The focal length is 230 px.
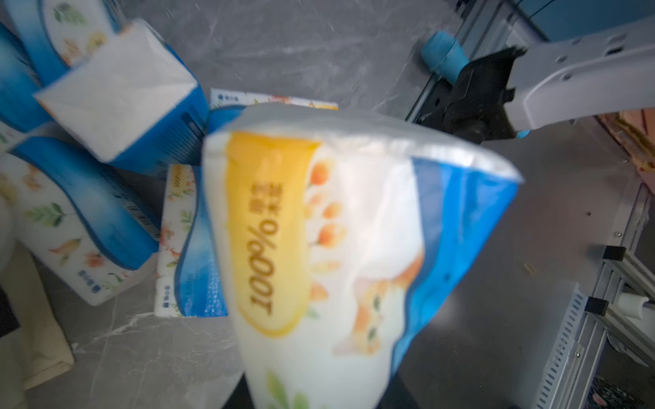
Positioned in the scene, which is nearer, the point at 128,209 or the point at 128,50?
the point at 128,50

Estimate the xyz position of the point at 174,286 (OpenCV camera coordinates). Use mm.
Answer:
(-134, 74, 210)

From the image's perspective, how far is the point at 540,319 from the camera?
435 millimetres

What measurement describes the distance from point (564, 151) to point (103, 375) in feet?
2.736

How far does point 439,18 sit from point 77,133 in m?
0.527

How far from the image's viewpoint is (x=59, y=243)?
191mm

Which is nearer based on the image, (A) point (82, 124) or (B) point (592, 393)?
(A) point (82, 124)

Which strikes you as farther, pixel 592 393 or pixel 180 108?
pixel 592 393

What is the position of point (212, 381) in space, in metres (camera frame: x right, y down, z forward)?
(-0.139, 0.217, 0.293)

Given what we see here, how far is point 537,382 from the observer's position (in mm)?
425

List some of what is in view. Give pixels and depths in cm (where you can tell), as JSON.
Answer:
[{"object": "bag", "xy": [35, 336]}, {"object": "loose packs", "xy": [84, 227], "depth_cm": 19.7}, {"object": "held pack", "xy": [337, 248]}]

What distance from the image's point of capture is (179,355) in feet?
0.937

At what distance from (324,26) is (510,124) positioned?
0.944 feet

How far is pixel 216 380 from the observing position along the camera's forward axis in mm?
294

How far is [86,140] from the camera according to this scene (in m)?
0.165

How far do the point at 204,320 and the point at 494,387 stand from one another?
1.612ft

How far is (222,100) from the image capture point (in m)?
0.220

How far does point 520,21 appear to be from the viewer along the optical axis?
0.452 metres
